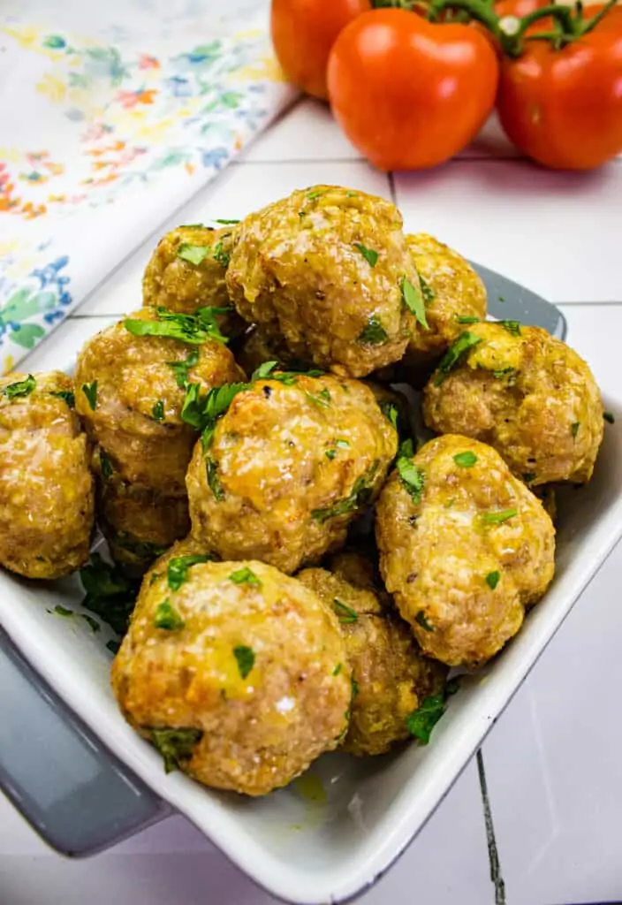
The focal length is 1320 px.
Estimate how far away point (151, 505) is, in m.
0.294
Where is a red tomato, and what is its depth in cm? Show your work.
Position in the image: (410, 87)
Edges: (328, 76), (493, 98)
Size in the image = √((493 - 328)² + (98 - 76)²) = 166 px
True size ≈ 6.0 cm
Depth = focal length × true size / size in the image = 1320 × 6.0 / 166 = 47.7 cm
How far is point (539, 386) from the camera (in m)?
0.290
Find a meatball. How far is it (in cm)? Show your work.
Position in the image: (233, 673)
Edges: (143, 588), (320, 754)
Size in the image = √((320 - 143)² + (754 - 588)²) = 243 px
True size ≈ 4.5 cm
Depth = focal length × true size / size in the image = 1320 × 4.5 / 243 = 24.4 cm
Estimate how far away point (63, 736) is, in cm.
25.8
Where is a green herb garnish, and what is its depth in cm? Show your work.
Position in the image: (108, 593)
Edges: (90, 558), (126, 629)
Size in the image = √((126 - 90)² + (629 - 558)²) = 80 px
True size ≈ 1.8 cm
Depth = focal length × true size / size in the image = 1320 × 1.8 / 80 = 29.7 cm
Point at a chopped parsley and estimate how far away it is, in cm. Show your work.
Position in the image: (180, 326)
Edges: (124, 326), (217, 325)
Size in the image = √((217 - 124)² + (326 - 325)²) = 93 px
True size ≈ 2.0 cm
Depth = focal length × true size / size in the image = 1320 × 2.0 / 93 = 28.4 cm
